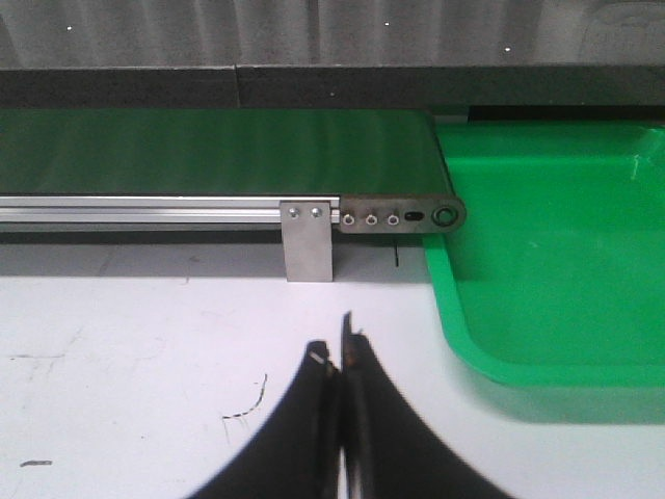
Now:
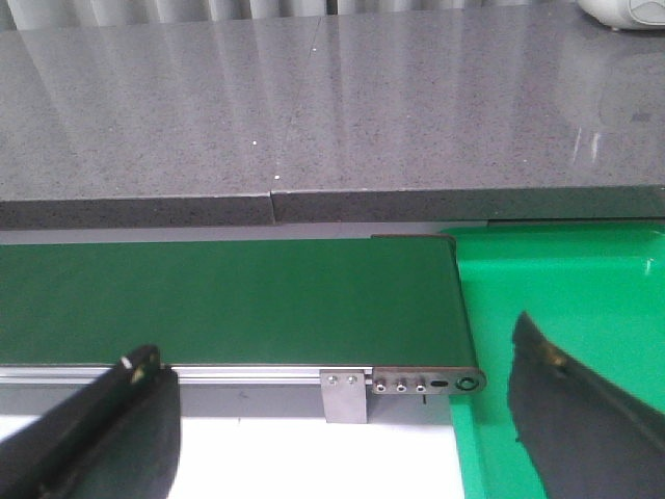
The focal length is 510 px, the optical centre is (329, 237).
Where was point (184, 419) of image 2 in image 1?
[122, 278]
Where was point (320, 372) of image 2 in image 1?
[280, 203]
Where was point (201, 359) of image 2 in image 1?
[142, 189]
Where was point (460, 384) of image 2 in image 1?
[437, 217]
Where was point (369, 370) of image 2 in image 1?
[336, 201]
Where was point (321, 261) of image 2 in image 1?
[288, 123]
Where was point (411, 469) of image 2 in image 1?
[381, 319]
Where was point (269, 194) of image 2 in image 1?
[234, 68]
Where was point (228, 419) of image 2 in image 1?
[173, 278]
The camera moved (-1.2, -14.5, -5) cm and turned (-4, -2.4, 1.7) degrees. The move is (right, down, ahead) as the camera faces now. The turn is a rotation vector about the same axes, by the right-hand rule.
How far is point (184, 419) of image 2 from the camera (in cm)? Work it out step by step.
Same point in image 1: (122, 278)
Lens distortion: small
Corrected for the turn = (122, 278) rotated by (4, 2.4, -1.7) degrees = (148, 248)
Shift in y = 248 − 419 = -171 px
Pixels from centre = 248 − 237 = 11 px
Depth = (focal length × move down − pixels from centre × move ahead) ÷ shift = (510 × (-14.5) − 11 × (-5)) ÷ (-171) = (-7395 − (-55)) ÷ (-171) = -7340 ÷ (-171) = 42.9 cm
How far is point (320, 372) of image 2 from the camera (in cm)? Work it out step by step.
Same point in image 1: (280, 203)
Lens distortion: small
Corrected for the turn = (280, 203) rotated by (4, 2.4, -1.7) degrees = (300, 168)
Shift in y = 168 − 372 = -204 px
Pixels from centre = 168 − 237 = -69 px
Depth = (focal length × move down − pixels from centre × move ahead) ÷ shift = (510 × (-14.5) − (-69) × (-5)) ÷ (-204) = (-7395 − 345) ÷ (-204) = -7740 ÷ (-204) = 37.9 cm
